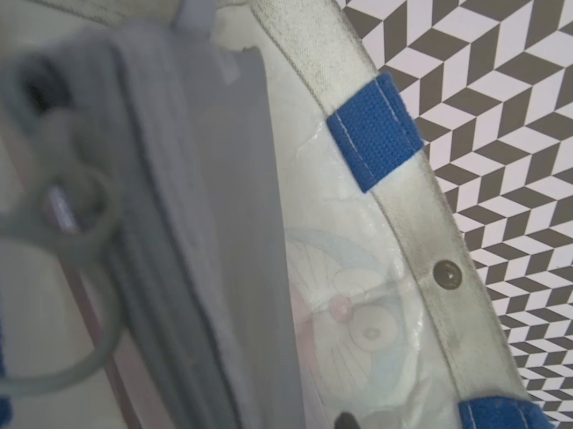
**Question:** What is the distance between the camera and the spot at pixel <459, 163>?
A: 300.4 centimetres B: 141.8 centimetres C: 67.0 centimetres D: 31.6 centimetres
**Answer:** D: 31.6 centimetres

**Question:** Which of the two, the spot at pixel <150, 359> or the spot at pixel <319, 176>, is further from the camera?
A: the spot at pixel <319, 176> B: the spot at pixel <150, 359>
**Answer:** A: the spot at pixel <319, 176>

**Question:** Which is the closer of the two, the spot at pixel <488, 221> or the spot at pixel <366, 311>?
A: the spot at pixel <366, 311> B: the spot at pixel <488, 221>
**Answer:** A: the spot at pixel <366, 311>

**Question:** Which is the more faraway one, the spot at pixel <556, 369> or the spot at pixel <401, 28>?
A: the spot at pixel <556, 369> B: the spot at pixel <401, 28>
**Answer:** A: the spot at pixel <556, 369>

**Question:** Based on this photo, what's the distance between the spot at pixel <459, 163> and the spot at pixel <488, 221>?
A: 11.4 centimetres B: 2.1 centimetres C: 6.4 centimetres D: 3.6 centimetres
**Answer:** C: 6.4 centimetres

